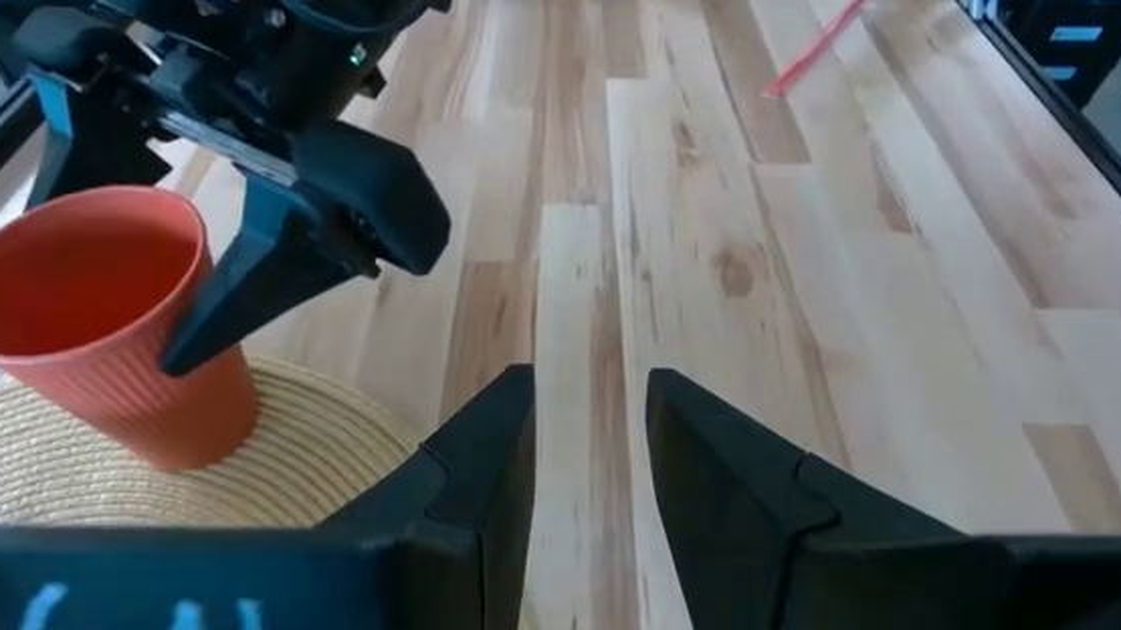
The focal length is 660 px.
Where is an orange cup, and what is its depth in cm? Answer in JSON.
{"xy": [73, 289], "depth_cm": 25.5}
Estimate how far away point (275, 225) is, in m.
0.218
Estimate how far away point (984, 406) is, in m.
0.308
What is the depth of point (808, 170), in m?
0.426
